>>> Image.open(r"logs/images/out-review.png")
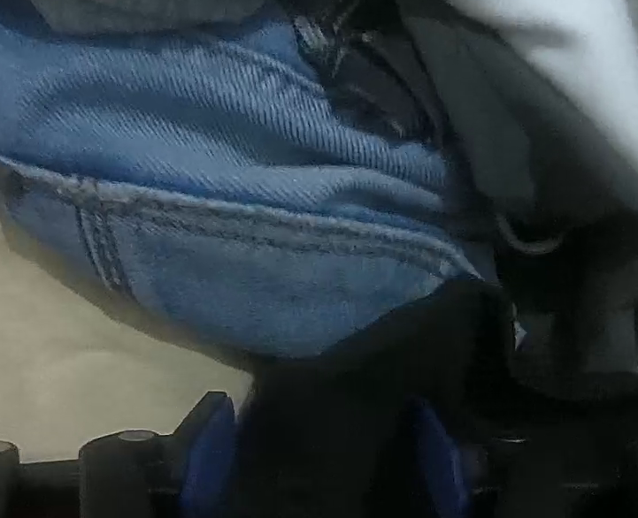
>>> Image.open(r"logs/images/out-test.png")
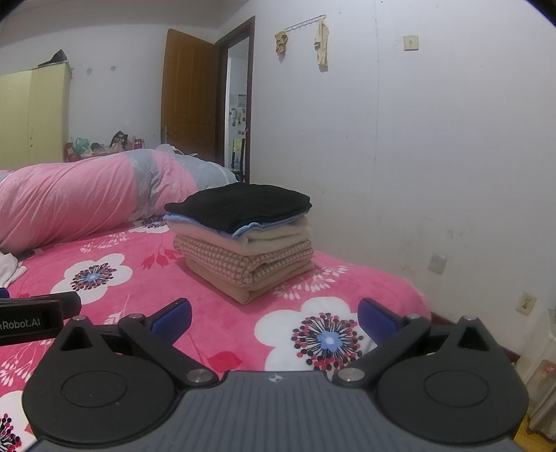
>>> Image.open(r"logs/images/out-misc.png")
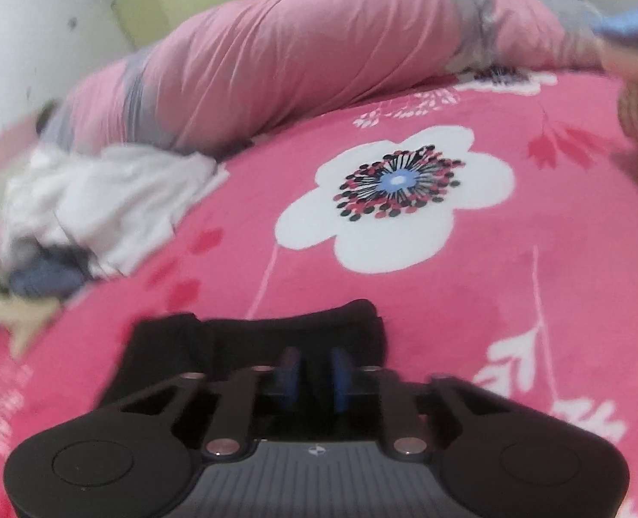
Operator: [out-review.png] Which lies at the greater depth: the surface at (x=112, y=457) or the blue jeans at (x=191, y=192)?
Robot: The blue jeans at (x=191, y=192)
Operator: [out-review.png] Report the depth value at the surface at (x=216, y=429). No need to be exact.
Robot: Around 4 inches
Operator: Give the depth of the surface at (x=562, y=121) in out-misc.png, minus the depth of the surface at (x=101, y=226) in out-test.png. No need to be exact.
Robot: -19 inches
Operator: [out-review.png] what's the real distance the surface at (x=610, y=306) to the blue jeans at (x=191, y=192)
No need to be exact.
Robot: Around 4 inches
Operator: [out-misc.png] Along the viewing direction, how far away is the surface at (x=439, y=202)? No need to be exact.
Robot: Around 11 inches
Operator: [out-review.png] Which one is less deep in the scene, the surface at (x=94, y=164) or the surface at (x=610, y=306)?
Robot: The surface at (x=94, y=164)
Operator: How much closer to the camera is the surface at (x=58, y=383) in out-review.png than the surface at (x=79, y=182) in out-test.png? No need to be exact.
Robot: 21 inches
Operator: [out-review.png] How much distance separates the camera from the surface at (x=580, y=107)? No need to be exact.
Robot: Around 5 inches
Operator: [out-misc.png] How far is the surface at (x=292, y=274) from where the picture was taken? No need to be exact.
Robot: Around 11 inches
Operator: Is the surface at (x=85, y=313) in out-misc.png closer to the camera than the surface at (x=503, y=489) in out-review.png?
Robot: No
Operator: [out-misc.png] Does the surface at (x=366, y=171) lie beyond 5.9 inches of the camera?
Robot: Yes
